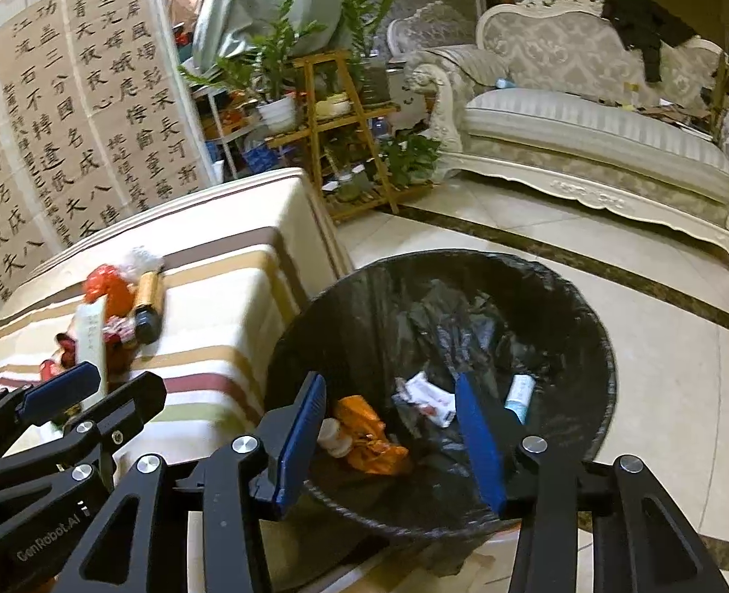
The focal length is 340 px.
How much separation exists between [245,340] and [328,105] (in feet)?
3.944

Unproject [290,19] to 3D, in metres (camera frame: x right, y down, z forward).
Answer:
(-0.348, -1.183, 1.064)

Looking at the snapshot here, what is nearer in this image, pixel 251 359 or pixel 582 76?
pixel 251 359

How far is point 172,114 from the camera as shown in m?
0.887

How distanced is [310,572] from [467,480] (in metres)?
0.130

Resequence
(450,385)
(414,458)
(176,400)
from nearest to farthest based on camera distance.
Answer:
(176,400)
(414,458)
(450,385)

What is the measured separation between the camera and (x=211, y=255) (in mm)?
281

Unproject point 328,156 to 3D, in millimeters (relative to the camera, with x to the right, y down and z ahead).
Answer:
(-157, -582, 1324)

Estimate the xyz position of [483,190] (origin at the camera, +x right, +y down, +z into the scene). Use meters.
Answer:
(0.579, -0.527, 1.531)

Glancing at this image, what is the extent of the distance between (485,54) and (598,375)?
6.259 ft

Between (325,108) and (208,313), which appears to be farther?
(325,108)

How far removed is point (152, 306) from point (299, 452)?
0.198 metres

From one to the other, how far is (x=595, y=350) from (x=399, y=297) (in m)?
0.195

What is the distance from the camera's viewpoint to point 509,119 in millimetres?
1170

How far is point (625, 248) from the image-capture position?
3.433ft

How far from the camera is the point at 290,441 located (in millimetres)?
82

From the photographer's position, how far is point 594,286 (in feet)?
3.143

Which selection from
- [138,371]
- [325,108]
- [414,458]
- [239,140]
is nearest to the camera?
[138,371]

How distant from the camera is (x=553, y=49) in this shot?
1250mm

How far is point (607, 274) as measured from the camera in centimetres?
97.5

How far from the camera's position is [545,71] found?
4.430 ft

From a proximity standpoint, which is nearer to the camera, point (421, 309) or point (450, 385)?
point (450, 385)

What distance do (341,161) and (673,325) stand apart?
145.6cm
